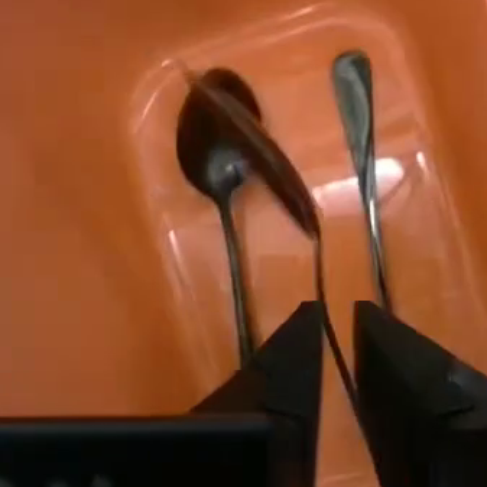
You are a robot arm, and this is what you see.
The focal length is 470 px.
Looking down the gripper's axis, how far ahead of the tips is the dark spoon located at 262,151?
(a) 4 cm (b) 13 cm (c) 23 cm (d) 7 cm
=> b
can u tell if the dark spoon located at 262,151 is left or right of gripper
(a) right (b) left
=> b
How far is the dark spoon located at 262,151 displaced vertically from the end effector's aim, in the end effector frame, in centimeters? Roughly is fine.
=> Up: 2 cm.
